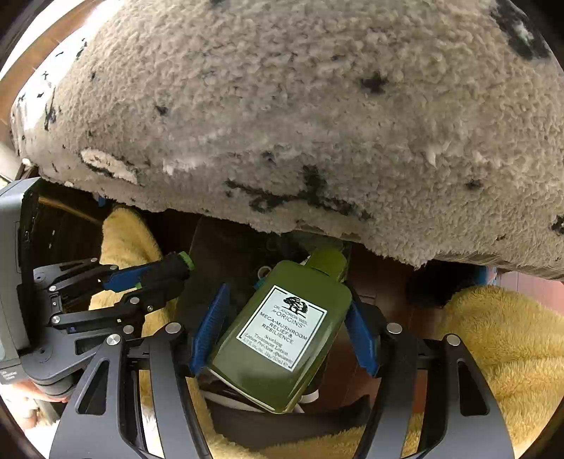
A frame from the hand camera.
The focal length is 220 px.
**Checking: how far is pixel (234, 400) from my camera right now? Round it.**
24 cm or so.

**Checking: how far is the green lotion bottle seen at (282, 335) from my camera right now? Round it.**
8 cm or so.

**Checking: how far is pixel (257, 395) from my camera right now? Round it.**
6 cm or so.

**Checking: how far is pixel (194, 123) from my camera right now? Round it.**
9 cm or so.

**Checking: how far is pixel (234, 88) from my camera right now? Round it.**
7 cm or so.

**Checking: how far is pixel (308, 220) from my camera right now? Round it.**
17 cm or so.

